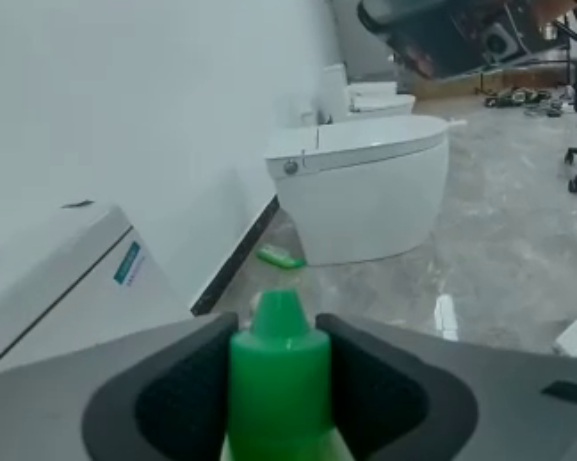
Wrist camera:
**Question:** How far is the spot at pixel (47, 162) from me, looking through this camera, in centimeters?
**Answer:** Close to 53.5 centimeters.

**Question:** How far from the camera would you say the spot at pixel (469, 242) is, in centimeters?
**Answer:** Estimated at 114.4 centimeters.

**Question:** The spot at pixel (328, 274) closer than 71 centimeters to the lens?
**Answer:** no

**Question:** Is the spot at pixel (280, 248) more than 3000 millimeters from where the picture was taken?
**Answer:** no

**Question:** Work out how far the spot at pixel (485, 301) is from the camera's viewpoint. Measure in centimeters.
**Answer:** Depth: 88.2 centimeters.

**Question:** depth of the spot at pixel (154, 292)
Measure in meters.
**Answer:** 0.348 meters.

